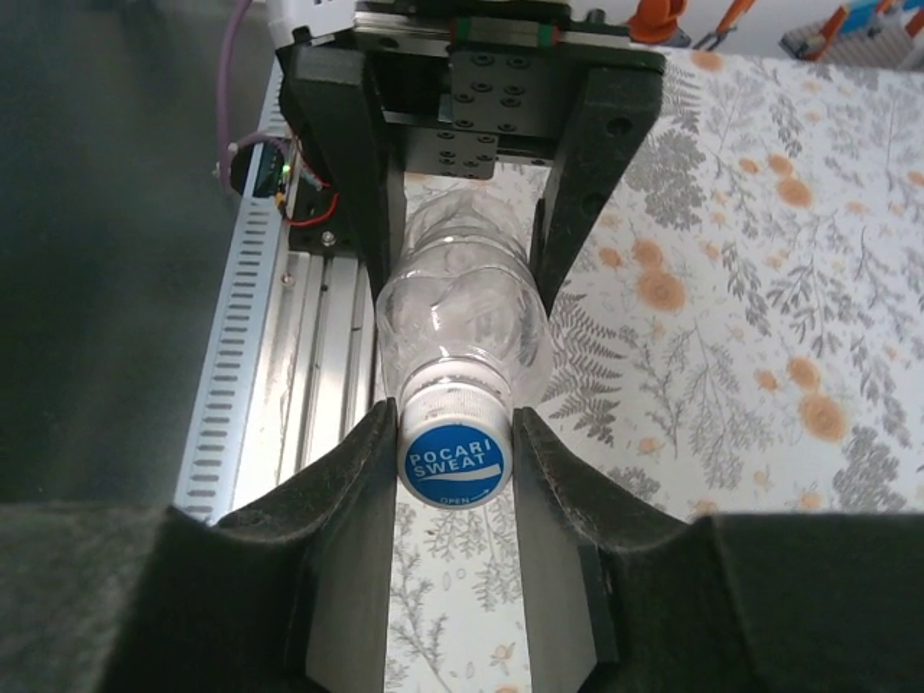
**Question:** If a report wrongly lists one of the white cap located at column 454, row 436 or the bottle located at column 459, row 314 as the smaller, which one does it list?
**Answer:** The bottle

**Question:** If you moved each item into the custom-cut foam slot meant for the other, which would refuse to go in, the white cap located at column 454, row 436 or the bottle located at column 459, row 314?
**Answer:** The bottle

